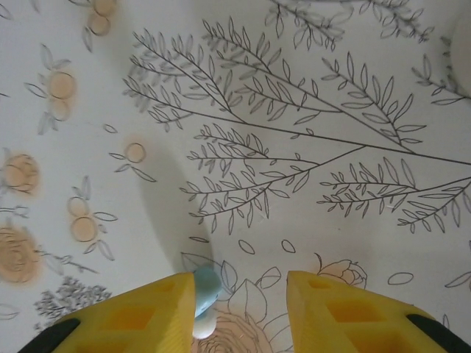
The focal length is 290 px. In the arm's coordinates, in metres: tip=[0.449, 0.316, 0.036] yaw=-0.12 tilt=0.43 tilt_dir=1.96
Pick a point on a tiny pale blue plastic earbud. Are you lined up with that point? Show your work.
Tiny pale blue plastic earbud: pixel (208, 286)
Going straight down, the gripper lands at: (250, 266)
Gap right in the image ~ -0.015 m
Gap up in the image ~ -0.006 m
Image right, in the arm's axes = (cos(yaw), sin(yaw)) = (cos(-0.12), sin(-0.12)) = (0.993, -0.120)
Image up, in the arm's axes = (-sin(yaw), cos(yaw)) = (0.120, 0.993)
Move = gap right * image right + gap up * image up = -0.015 * (0.993, -0.120) + (-0.006) * (0.120, 0.993) = (-0.016, -0.004) m
Target = tip + move = (0.449, 0.316) + (-0.016, -0.004) = (0.433, 0.312) m
Length of the move = sqrt((-0.016)**2 + (-0.004)**2) = 0.016 m
Lined up (within 0.02 m)? 0.016 < 0.02, so yes
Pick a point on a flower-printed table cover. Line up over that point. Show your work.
Flower-printed table cover: pixel (260, 139)
Going straight down, the gripper lands at: (250, 266)
Gap right in the image ~ 0.005 m
Gap up in the image ~ 0.048 m
Image right, in the arm's axes = (cos(yaw), sin(yaw)) = (cos(-0.12), sin(-0.12)) = (0.993, -0.120)
Image up, in the arm's axes = (-sin(yaw), cos(yaw)) = (0.120, 0.993)
Move = gap right * image right + gap up * image up = 0.005 * (0.993, -0.120) + 0.048 * (0.120, 0.993) = (0.011, 0.047) m
Target = tip + move = (0.449, 0.316) + (0.011, 0.047) = (0.460, 0.363) m
Length of the move = sqrt(0.011**2 + 0.047**2) = 0.048 m
Lined up to begin with (within 0.02 m)? 0.048 >= 0.02, so no
